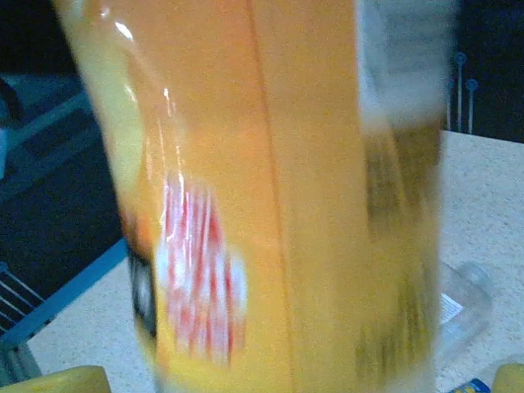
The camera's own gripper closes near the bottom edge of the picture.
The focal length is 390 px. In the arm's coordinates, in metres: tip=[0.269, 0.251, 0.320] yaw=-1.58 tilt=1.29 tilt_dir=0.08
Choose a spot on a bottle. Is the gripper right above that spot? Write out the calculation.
Bottle: pixel (466, 285)
Where the gripper would land: below the image
Error right in the image ≈ 0.103 m
Error up in the image ≈ 0.209 m
Image right, in the arm's axes = (cos(yaw), sin(yaw)) = (cos(-1.58), sin(-1.58)) = (-0.009, -1.000)
Image up, in the arm's axes = (-sin(yaw), cos(yaw)) = (1.000, -0.009)
Move = error right · image right + error up · image up = 0.103 · (-0.009, -1.000) + 0.209 · (1.000, -0.009) = (0.208, -0.105) m
New position = tip + move = (0.269, 0.251) + (0.208, -0.105) = (0.477, 0.146) m
Distance to move = √(0.208² + (-0.105)²) = 0.233 m
Lined up (within 0.02 m)? 0.233 ≥ 0.02, so no
